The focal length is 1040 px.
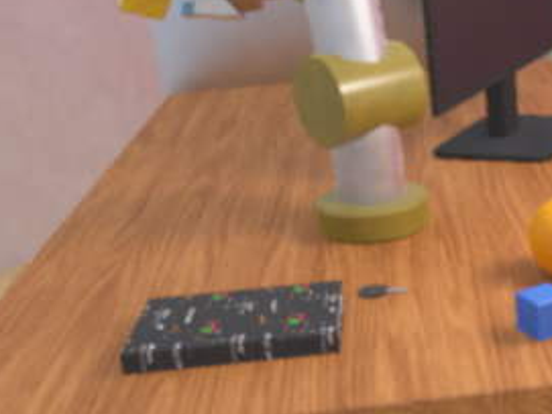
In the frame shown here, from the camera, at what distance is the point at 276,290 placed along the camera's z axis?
936mm

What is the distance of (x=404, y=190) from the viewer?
1.106 m

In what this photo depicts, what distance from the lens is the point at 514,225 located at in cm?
106.9

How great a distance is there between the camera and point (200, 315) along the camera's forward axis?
90.5 centimetres

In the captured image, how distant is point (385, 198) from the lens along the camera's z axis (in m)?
1.083

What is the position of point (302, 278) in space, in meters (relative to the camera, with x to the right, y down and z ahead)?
(0.025, 0.068, 1.006)

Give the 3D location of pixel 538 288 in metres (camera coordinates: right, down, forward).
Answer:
(0.209, 0.064, 0.814)

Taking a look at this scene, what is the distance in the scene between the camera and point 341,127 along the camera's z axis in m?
1.038

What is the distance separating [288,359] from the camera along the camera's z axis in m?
0.835

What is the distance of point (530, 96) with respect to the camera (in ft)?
5.427

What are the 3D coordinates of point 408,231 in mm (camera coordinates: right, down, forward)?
(135, 24, 1072)

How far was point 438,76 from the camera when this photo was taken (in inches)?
46.01
